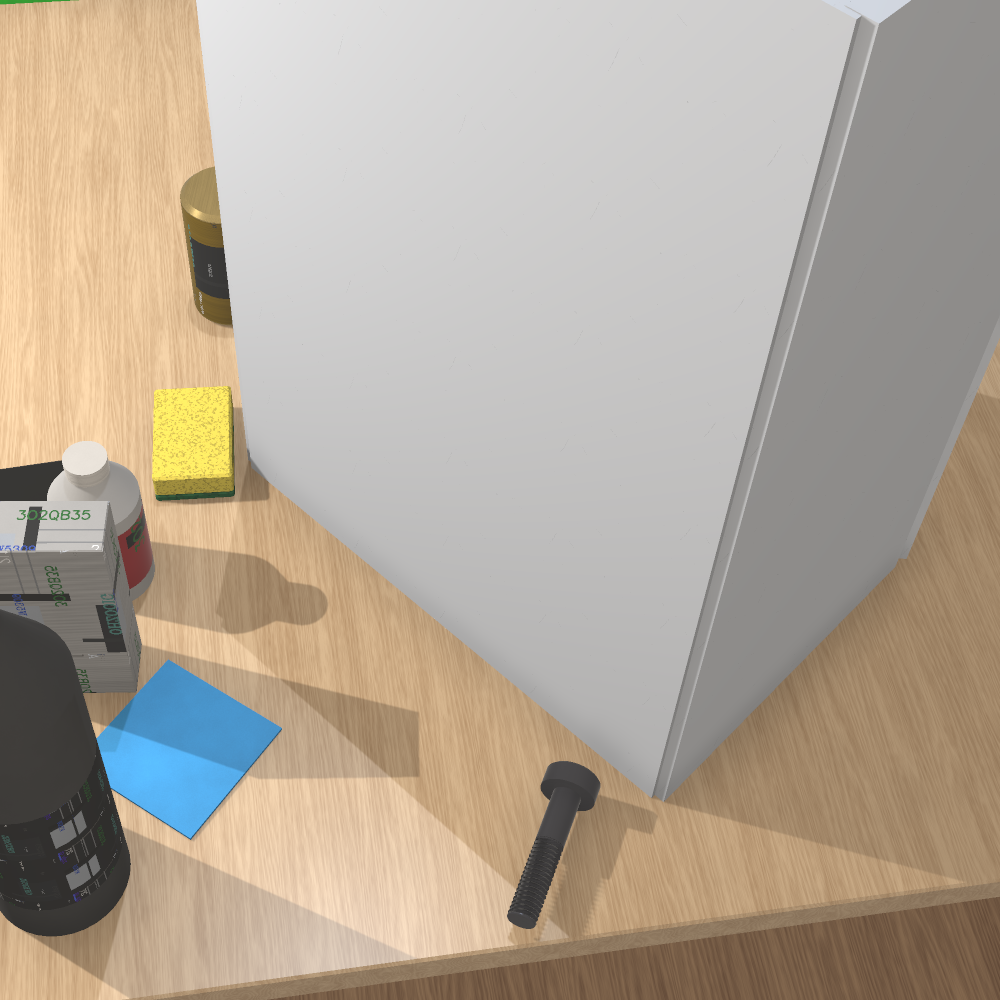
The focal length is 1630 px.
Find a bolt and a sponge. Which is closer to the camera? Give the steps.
Bolt: at (552, 836), depth ≈ 105.8 cm
Sponge: at (193, 443), depth ≈ 124.5 cm
Comparison: 105.8 < 124.5
Closer: bolt
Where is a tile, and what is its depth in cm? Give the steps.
Pixel: (182, 748)
Endpoints: (132, 802), (223, 693)
Size in the image = sqrt((223 - 132)^2 + (802 - 693)^2) = 142 px
Physical size ≈ 9.8 cm
Depth = focal length * physical size / size in the image = 1630 * 9.8 / 142 = 112.5 cm
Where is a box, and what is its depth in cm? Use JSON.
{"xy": [72, 585], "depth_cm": 103.5}
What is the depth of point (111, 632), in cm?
107.9
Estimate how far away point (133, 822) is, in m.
1.080
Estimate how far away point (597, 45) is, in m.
0.723
